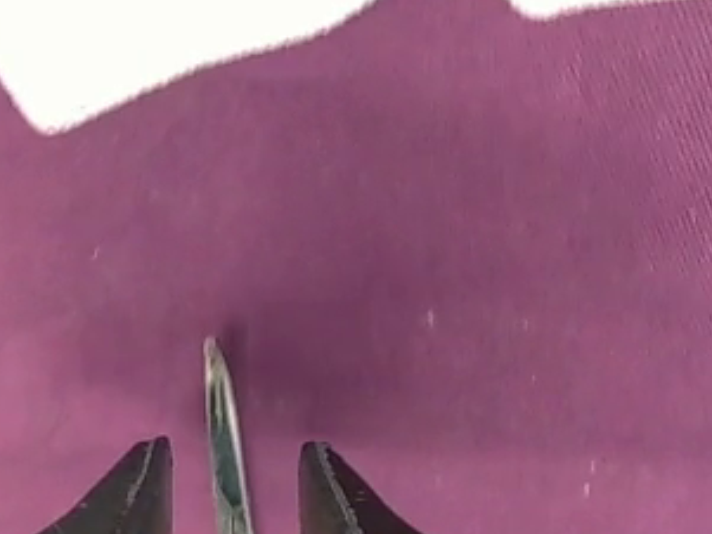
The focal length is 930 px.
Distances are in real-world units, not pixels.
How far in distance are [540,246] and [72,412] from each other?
81 millimetres

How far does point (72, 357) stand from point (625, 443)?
9.1 centimetres

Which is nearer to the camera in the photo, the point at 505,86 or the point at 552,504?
the point at 505,86

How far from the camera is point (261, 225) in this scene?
0.132m

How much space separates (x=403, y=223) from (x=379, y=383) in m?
0.030

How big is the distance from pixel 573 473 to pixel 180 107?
89mm

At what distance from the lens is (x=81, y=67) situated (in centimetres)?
11.9

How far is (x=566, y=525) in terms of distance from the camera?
0.166 m

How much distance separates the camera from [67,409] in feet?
0.502

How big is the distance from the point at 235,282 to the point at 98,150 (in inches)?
1.10

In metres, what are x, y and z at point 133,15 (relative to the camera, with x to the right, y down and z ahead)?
(-0.027, -0.031, 0.115)

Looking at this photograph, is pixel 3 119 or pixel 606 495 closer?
pixel 3 119

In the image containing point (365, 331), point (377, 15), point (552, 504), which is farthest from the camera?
point (552, 504)

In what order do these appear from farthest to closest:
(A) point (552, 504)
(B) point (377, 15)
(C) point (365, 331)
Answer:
1. (A) point (552, 504)
2. (C) point (365, 331)
3. (B) point (377, 15)

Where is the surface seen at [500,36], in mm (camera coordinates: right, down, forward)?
(17, -27, 117)

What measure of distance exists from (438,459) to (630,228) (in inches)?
2.01

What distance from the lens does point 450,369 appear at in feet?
0.483

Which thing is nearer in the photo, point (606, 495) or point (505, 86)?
point (505, 86)

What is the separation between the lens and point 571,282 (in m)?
0.137

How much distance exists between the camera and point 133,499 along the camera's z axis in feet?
0.361

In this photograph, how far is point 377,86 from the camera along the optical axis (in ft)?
0.396

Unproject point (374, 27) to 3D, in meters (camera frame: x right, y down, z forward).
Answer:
(0.002, -0.029, 0.117)

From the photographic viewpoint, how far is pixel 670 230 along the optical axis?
13.3cm
